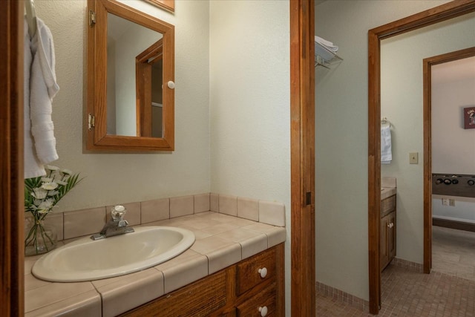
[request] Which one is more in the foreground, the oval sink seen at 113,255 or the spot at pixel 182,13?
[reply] the oval sink seen at 113,255
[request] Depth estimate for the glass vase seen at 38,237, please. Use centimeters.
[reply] ~80.0 cm
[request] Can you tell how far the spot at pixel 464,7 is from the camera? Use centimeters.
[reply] ~130.5 cm
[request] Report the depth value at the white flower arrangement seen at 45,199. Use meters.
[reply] ~0.808 m
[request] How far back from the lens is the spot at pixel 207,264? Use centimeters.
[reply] ~76.7 cm
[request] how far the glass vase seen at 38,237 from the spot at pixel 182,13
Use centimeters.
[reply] ~98.0 cm
